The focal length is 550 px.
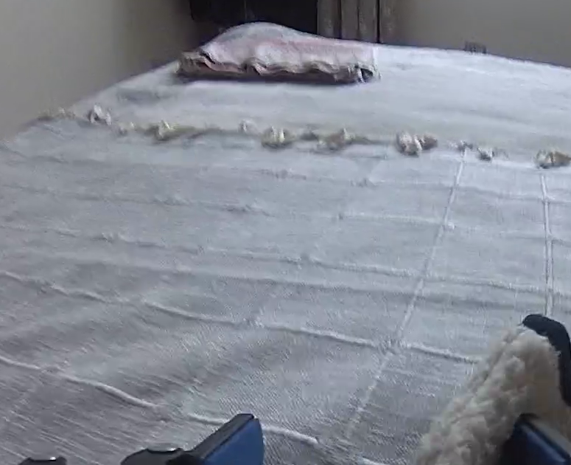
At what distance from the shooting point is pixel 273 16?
1.94 meters

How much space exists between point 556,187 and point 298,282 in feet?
0.82

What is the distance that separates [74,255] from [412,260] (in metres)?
0.22

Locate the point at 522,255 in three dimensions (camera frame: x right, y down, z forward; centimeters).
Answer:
(14.5, 1.2, 31.6)

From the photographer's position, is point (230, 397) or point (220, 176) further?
point (220, 176)

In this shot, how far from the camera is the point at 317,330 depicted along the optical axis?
0.853 feet

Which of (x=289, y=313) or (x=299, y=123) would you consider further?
(x=299, y=123)

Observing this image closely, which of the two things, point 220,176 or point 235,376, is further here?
point 220,176

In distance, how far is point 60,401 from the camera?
22.2cm

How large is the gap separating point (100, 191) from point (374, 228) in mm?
243

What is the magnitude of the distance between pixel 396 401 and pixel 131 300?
160 millimetres

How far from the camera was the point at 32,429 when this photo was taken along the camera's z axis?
207 mm

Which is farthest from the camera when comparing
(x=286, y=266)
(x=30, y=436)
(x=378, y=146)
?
(x=378, y=146)

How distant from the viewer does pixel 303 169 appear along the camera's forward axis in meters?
0.47

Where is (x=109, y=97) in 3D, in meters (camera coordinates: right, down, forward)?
(-0.257, -0.196, 0.748)

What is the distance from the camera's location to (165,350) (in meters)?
0.25

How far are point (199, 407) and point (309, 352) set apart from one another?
58 millimetres

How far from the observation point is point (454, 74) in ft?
2.80

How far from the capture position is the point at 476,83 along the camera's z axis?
0.79 m

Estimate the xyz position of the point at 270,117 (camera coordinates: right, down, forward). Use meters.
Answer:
(-0.020, -0.132, 0.624)

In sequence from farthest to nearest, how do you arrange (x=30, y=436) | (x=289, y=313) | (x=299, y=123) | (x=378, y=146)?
1. (x=299, y=123)
2. (x=378, y=146)
3. (x=289, y=313)
4. (x=30, y=436)

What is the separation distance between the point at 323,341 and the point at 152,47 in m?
1.77

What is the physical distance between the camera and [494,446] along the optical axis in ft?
0.39
